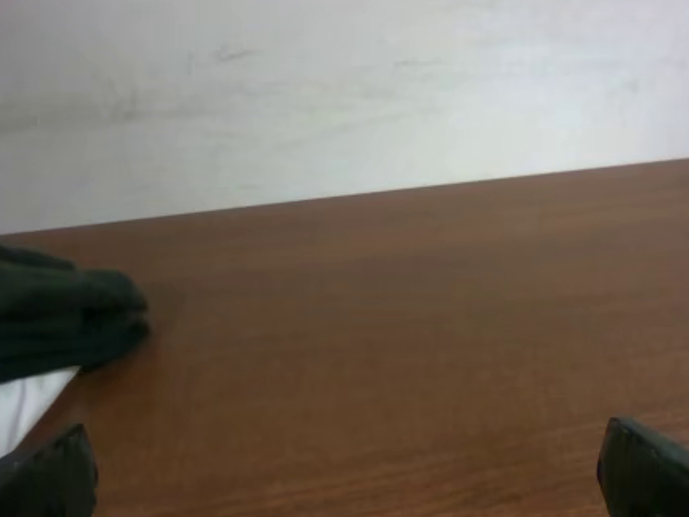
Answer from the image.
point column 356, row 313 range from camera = 420 mm
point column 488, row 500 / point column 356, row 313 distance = 185 mm
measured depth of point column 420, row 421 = 317 mm
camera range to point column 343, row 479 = 286 mm
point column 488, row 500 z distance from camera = 267 mm
